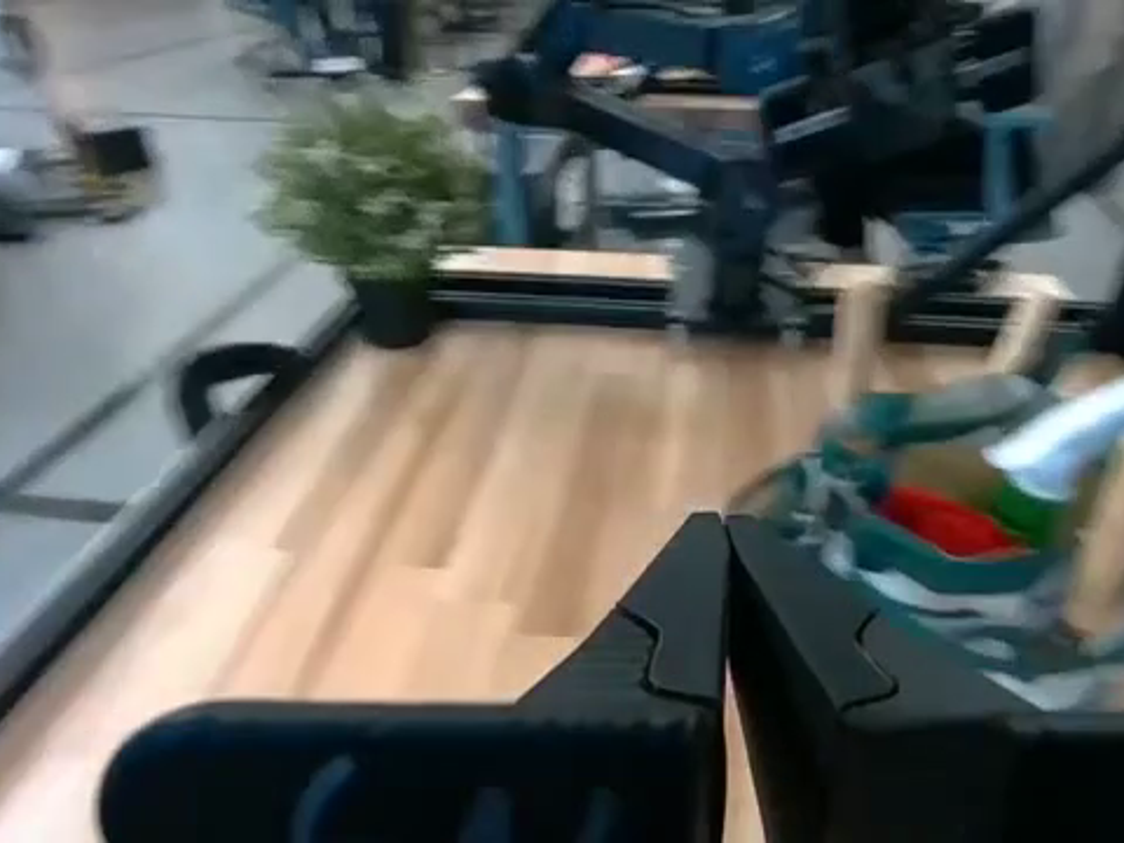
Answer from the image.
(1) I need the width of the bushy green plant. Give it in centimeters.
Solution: 16.1 cm.
